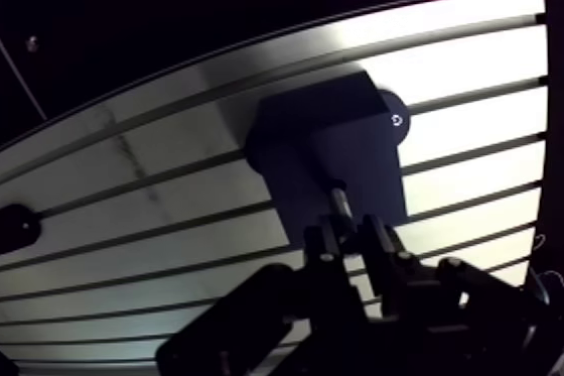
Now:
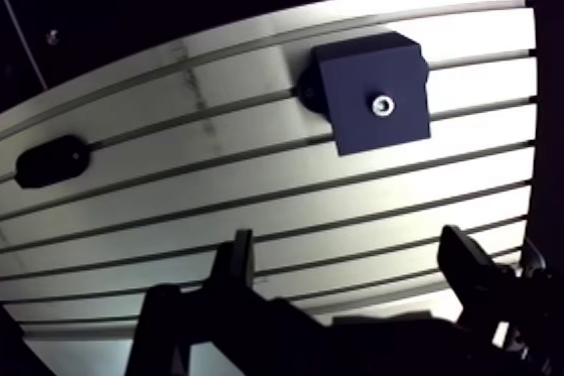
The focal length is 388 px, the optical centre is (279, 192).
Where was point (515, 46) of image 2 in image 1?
[522, 75]
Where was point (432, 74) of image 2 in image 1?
[415, 119]
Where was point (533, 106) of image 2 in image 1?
[541, 143]
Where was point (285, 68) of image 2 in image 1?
[228, 127]
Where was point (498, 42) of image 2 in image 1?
[500, 72]
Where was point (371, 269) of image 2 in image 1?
hidden
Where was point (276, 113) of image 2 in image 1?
[226, 176]
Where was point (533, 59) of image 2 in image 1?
[543, 89]
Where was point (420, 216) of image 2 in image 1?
hidden
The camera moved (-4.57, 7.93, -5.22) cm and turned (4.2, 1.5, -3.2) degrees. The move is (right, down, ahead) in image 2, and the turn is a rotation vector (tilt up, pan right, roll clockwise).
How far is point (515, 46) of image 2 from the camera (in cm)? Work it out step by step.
Same point in image 1: (522, 75)
Lens distortion: too large to triangulate
Depth ≈ 29.9 cm
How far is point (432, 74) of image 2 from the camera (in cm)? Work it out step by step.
Same point in image 1: (415, 119)
Lens distortion: too large to triangulate
Depth ≈ 32.1 cm
